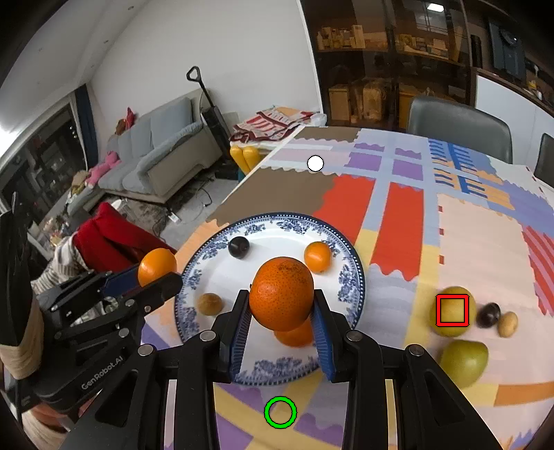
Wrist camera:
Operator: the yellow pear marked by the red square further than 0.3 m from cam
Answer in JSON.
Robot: {"estimate": false}
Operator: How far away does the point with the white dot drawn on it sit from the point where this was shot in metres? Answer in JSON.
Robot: {"estimate_m": 0.397}
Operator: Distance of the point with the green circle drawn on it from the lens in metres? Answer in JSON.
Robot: {"estimate_m": 0.143}
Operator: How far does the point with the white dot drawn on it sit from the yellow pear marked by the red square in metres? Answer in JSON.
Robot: {"estimate_m": 0.348}
